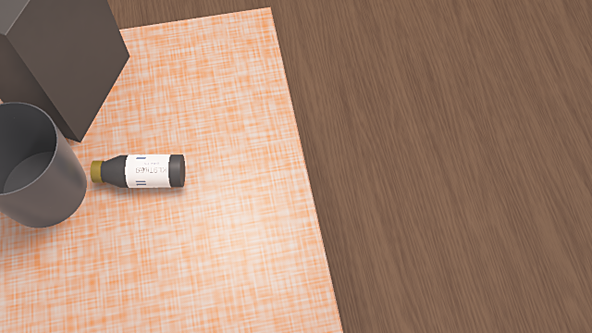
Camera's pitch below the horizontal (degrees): 65°
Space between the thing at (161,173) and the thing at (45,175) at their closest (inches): 0.5in
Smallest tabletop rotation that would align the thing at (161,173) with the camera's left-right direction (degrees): 1°
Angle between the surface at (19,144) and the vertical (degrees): 3°
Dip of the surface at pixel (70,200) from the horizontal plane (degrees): 86°
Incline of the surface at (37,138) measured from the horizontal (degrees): 87°
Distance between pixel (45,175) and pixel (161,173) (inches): 5.7in
